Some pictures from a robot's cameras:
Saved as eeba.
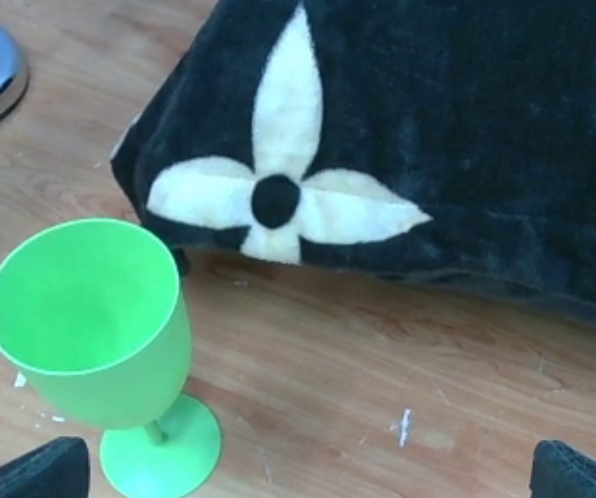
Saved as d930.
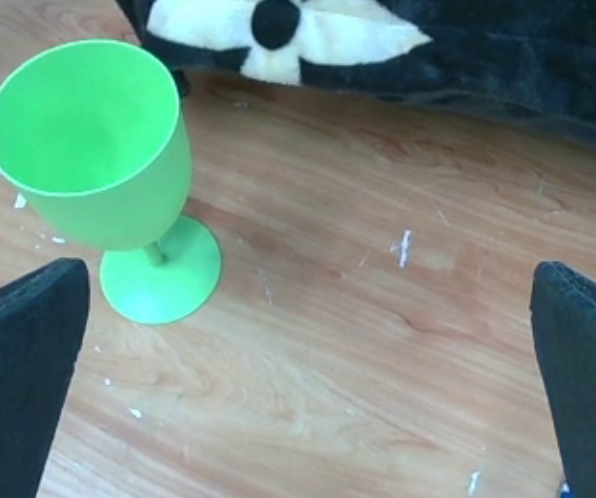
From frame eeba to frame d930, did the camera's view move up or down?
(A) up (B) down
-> B
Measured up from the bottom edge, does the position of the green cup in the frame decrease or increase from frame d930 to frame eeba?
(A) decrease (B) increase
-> A
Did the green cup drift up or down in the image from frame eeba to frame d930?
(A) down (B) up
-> B
